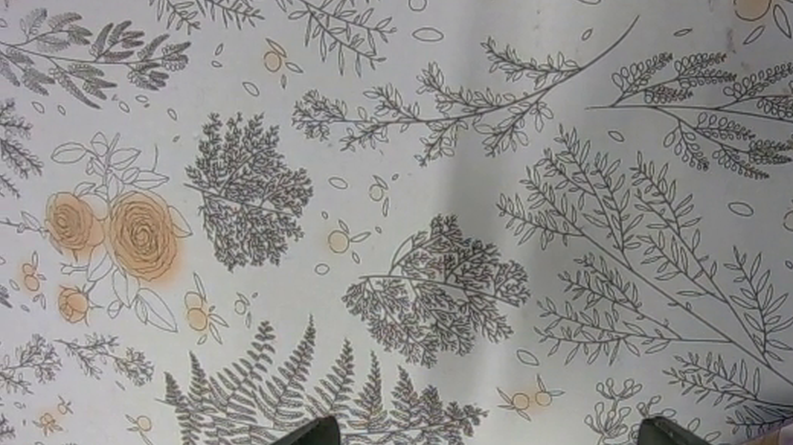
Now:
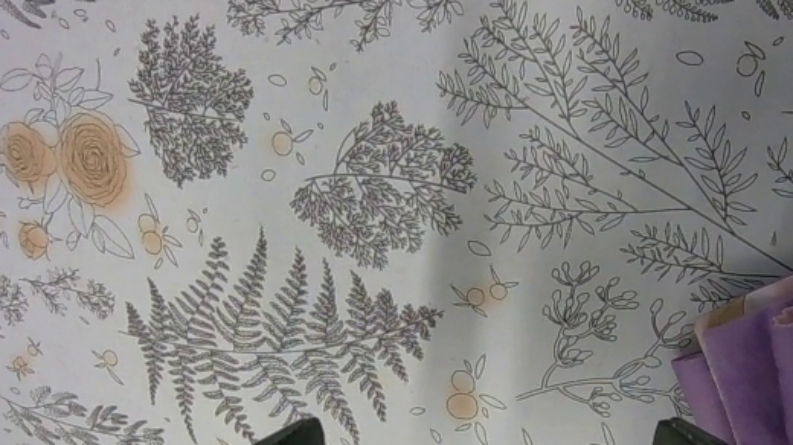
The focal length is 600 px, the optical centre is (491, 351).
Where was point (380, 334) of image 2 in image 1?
[423, 426]
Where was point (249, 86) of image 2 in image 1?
[309, 185]
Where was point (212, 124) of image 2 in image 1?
[269, 216]
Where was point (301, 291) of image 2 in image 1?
[346, 380]
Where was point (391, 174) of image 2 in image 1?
[445, 281]
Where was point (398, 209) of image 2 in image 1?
[450, 314]
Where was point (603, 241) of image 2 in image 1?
[647, 363]
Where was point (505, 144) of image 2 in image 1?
[560, 266]
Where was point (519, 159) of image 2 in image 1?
[572, 281]
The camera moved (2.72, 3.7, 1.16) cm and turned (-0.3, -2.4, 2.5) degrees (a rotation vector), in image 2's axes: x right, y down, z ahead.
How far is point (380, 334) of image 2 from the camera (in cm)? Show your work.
Match in image 1: (423, 426)
Lens distortion: small
Without the rotation = (423, 426) rotated by (0.3, 2.4, -2.5) degrees = (452, 425)
Disparity in y = 425 - 334 = 91 px
Pixels from centre = 425 - 351 = 74 px
Depth = (focal length · move down - pixels from centre · move ahead) / disparity = (600 · 3.7 - 74 · 1.16) / 91 = (2220 - 85.84) / 91 = 2134.16 / 91 = 23.5 cm
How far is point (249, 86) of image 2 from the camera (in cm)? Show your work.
Match in image 1: (309, 185)
Lens distortion: small
Without the rotation = (309, 185) rotated by (0.3, 2.4, -2.5) degrees = (329, 191)
Disparity in y = 191 - 86 = 105 px
Pixels from centre = 191 - 351 = -160 px
Depth = (focal length · move down - pixels from centre · move ahead) / disparity = (600 · 3.7 - (-160) · 1.16) / 105 = (2220 - (-185.6)) / 105 = 2405.6 / 105 = 22.9 cm
